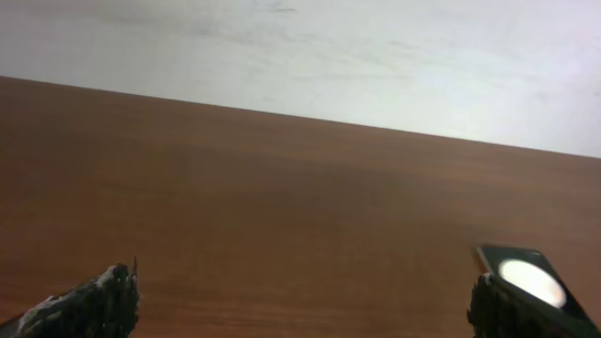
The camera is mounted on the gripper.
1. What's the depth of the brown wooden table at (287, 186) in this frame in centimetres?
44.3 cm
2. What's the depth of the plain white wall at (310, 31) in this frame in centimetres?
55.5 cm
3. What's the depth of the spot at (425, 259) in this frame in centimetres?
36.1 cm
